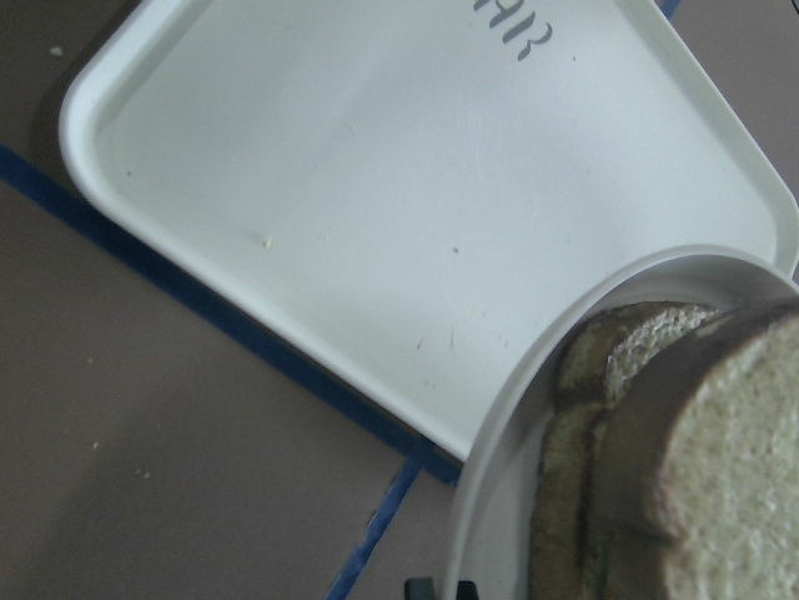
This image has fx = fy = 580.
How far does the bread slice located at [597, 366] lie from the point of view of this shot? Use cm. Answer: 17.6 centimeters
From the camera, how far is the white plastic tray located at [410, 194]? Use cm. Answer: 26.9 centimeters
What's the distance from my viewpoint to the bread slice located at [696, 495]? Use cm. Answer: 14.5 centimeters
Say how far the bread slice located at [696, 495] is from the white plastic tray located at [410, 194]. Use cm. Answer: 17.3 centimeters
